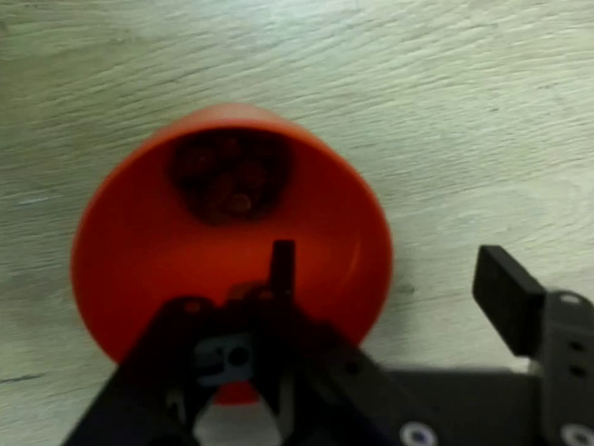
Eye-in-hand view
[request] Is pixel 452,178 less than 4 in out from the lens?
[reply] No
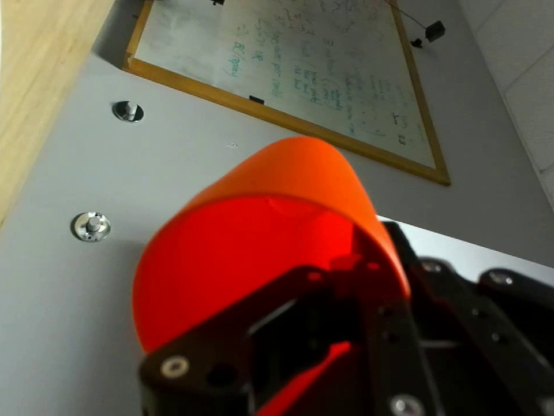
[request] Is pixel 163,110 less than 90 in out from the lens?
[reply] Yes
